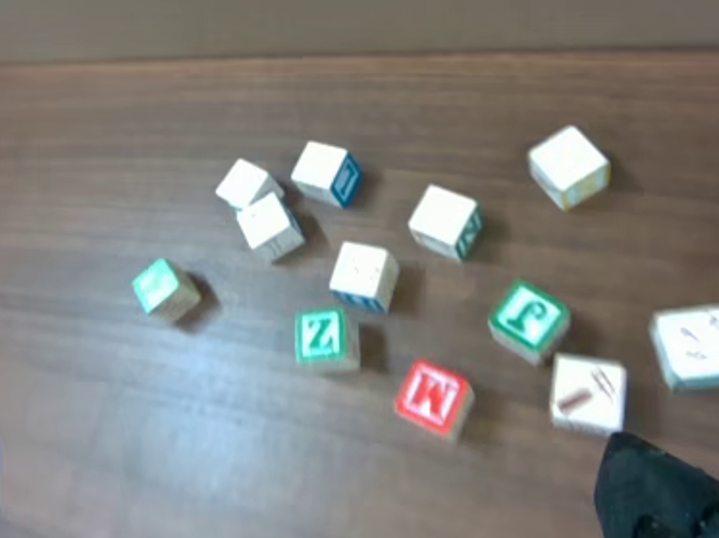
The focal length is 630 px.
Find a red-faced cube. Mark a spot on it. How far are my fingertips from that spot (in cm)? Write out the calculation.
Where the fingertips would meet: at (295, 463), depth ≈ 9.5 cm
Red-faced cube: at (438, 396), depth ≈ 32.1 cm
Ahead = object depth − fingertip depth = 32.1 − 9.5 = 22.6 cm
Right of the fingertips ≈ 7.3 cm
Down from the fingertips ≈ 4.9 cm
Distance = √(ahead² + right² + down²) = √(22.6² + 7.3² + 4.9²) = 24.2 cm
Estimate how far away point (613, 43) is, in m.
0.392
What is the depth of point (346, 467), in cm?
35.3
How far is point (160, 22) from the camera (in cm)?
50.4
